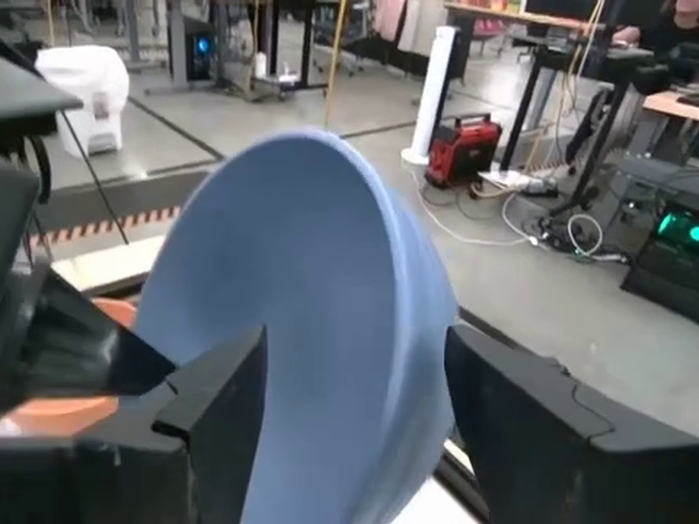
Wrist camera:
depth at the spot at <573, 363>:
1.83 metres
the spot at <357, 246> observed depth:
0.16 metres
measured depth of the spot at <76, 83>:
2.44 metres
